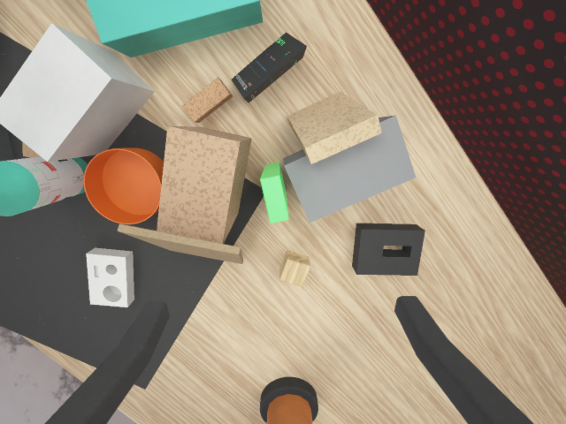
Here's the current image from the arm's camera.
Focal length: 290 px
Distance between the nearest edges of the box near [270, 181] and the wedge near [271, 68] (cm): 7.4
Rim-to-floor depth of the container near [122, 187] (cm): 3.2
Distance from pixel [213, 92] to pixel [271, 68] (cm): 6.9
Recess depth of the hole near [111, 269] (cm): 1.6
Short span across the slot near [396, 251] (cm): 1.5
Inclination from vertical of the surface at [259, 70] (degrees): 34
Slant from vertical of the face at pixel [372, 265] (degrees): 90
